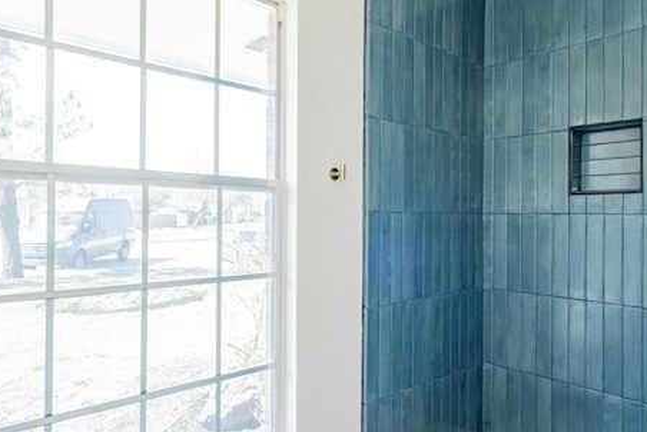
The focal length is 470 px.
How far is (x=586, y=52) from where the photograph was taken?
2254mm

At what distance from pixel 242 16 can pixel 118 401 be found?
137cm

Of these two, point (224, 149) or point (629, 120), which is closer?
point (224, 149)

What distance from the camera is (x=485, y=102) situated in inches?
104

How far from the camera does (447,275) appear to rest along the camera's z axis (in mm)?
2393

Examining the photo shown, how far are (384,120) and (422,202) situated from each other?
0.45 metres

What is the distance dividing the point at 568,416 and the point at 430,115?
5.28 feet

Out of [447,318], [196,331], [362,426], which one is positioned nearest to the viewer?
[196,331]

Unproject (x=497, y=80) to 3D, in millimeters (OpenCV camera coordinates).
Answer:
(952, -740, 2580)

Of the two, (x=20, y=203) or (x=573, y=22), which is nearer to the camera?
(x=20, y=203)

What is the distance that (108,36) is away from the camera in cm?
141

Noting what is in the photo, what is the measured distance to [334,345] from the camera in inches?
75.9

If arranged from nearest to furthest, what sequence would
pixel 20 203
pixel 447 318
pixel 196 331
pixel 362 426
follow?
1. pixel 20 203
2. pixel 196 331
3. pixel 362 426
4. pixel 447 318

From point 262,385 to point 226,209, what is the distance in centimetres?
68

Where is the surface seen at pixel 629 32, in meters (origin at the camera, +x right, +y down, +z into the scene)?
(1.37, -0.83, 2.12)

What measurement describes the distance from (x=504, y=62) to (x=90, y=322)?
233 cm

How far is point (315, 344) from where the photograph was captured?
6.10 ft

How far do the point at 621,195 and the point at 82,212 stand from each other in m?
2.20

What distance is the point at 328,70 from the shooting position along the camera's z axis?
1.89m

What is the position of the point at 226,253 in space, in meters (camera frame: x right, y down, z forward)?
(-0.35, 0.14, 1.68)

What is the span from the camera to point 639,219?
209 cm

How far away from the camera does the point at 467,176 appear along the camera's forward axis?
2521mm

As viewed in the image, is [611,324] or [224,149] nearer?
[224,149]
